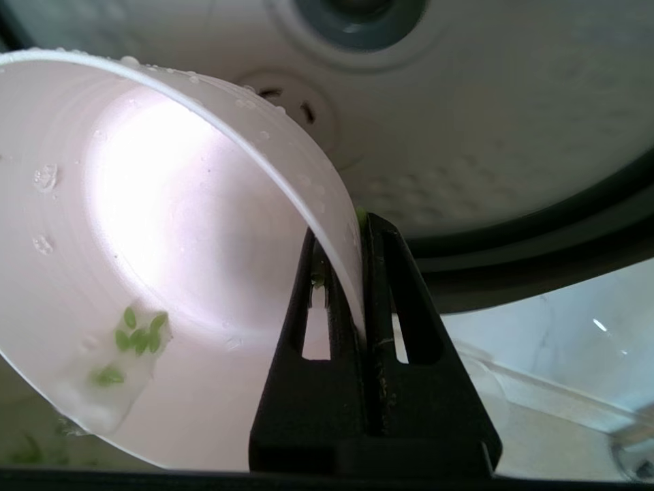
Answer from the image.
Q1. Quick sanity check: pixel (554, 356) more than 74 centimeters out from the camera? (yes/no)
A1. No

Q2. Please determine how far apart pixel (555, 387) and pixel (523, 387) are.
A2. 3.8 centimeters

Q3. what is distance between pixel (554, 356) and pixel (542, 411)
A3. 9.5 centimeters

